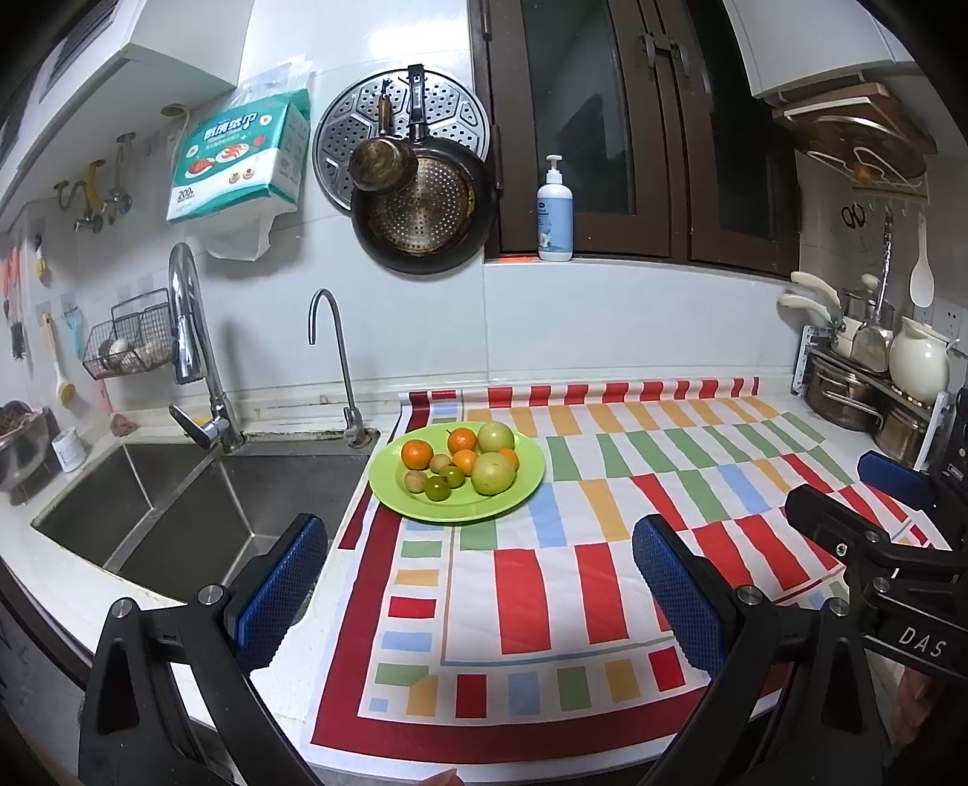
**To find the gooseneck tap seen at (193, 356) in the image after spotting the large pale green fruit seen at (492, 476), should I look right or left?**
Left.

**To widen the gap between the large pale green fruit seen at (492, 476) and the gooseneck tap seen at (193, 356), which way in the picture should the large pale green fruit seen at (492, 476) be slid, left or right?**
Right.

